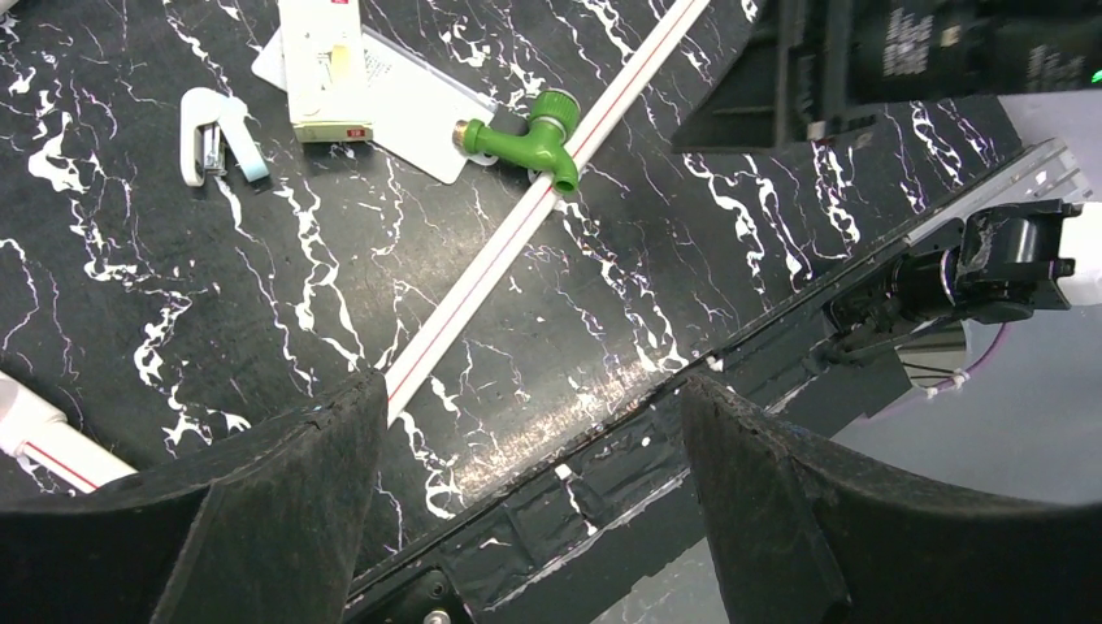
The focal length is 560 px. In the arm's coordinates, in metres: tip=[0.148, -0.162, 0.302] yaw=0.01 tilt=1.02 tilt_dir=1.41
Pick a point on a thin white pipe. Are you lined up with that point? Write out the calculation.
Thin white pipe: at (411, 369)
Spot straight below the gripper: (436, 386)
Offset right in the picture ≈ -0.020 m
Offset up in the picture ≈ 0.011 m
Picture right, in the arm's axes = (cos(yaw), sin(yaw)) = (cos(0.01), sin(0.01)) = (1.000, 0.010)
Picture up, in the arm's axes = (-sin(yaw), cos(yaw)) = (-0.010, 1.000)
Move = offset right · picture right + offset up · picture up = -0.020 · (1.000, 0.010) + 0.011 · (-0.010, 1.000) = (-0.020, 0.011) m
Goal = tip + move = (0.148, -0.162) + (-0.020, 0.011) = (0.128, -0.151) m
Distance to move = √((-0.020)² + 0.011²) = 0.023 m
Lined up (within 0.02 m)? 0.023 ≥ 0.02, so no
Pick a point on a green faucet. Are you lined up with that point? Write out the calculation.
Green faucet: at (533, 150)
Spot straight below the gripper: (436, 386)
Offset right in the picture ≈ 0.066 m
Offset up in the picture ≈ 0.179 m
Picture right, in the arm's axes = (cos(yaw), sin(yaw)) = (cos(0.01), sin(0.01)) = (1.000, 0.010)
Picture up, in the arm's axes = (-sin(yaw), cos(yaw)) = (-0.010, 1.000)
Move = offset right · picture right + offset up · picture up = 0.066 · (1.000, 0.010) + 0.179 · (-0.010, 1.000) = (0.064, 0.180) m
Goal = tip + move = (0.148, -0.162) + (0.064, 0.180) = (0.212, 0.018) m
Distance to move = √(0.064² + 0.180²) = 0.191 m
Lined up (within 0.02 m)? 0.191 ≥ 0.02, so no
